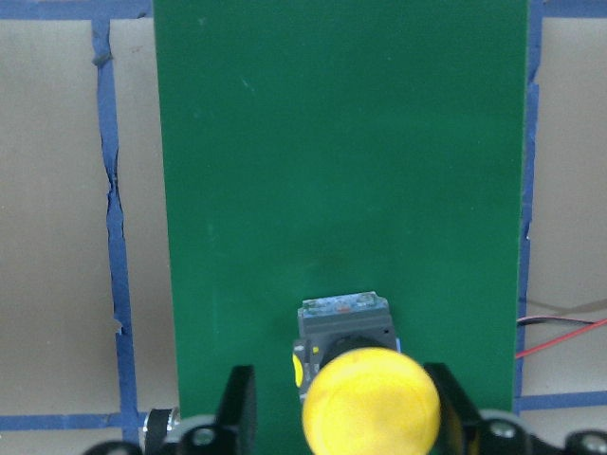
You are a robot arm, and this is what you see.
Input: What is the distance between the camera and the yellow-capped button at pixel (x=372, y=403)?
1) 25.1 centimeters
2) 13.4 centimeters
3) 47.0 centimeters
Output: 2) 13.4 centimeters
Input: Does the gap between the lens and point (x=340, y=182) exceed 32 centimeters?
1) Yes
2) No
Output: 2) No
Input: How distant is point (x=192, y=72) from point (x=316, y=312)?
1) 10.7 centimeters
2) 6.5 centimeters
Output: 1) 10.7 centimeters
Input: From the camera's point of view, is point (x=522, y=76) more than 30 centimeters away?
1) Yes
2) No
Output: 2) No
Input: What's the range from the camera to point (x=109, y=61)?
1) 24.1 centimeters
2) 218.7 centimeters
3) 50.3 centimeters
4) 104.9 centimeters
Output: 1) 24.1 centimeters
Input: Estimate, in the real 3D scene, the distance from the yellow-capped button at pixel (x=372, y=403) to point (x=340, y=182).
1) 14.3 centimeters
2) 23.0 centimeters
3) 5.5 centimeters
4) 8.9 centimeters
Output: 4) 8.9 centimeters
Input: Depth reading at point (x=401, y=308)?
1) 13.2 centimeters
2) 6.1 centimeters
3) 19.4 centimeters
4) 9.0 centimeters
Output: 3) 19.4 centimeters
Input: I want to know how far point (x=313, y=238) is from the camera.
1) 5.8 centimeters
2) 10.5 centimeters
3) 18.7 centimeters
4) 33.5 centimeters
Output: 3) 18.7 centimeters
